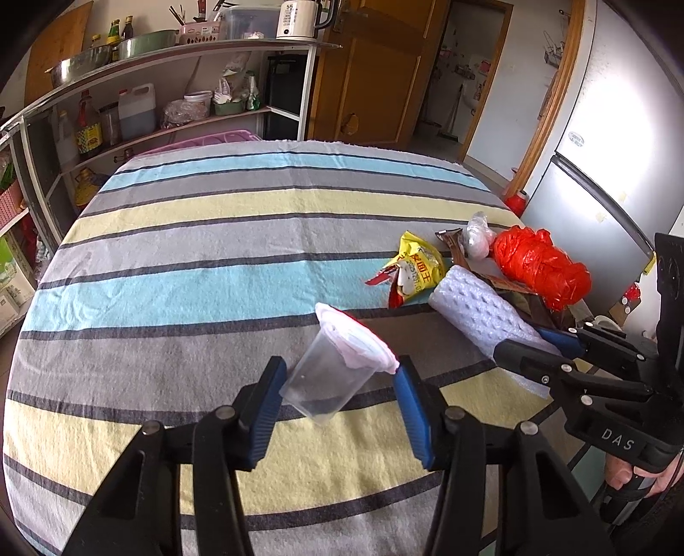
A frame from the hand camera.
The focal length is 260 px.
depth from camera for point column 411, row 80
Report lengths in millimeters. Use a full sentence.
From the viewpoint of this photo, point column 411, row 80 is 1079 millimetres away.
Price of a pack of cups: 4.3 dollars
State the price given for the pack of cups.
4.3 dollars
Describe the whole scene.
A gripper with blue-lined black fingers is at a clear plastic cup with a pinkish-white rim, above a bed-like surface covered by a striped cloth. A yellow and red wrapper, bubble wrap and a red plastic bag lie to the right, near a second black gripper. Behind are shelves of bottles and bowls, a wooden door and a silver refrigerator.
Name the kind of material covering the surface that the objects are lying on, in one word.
Cloth
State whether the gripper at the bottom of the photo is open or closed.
Partly open, around a cup
